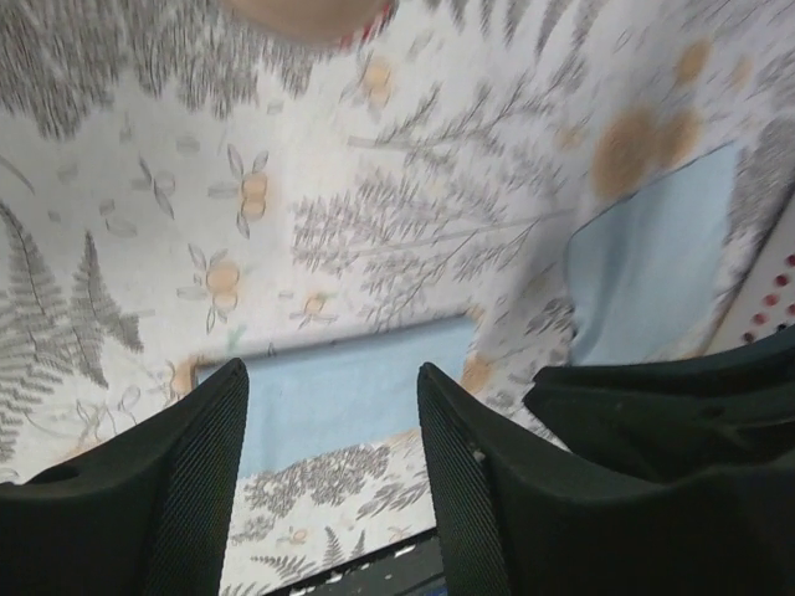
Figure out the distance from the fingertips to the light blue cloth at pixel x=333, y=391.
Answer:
105 millimeters
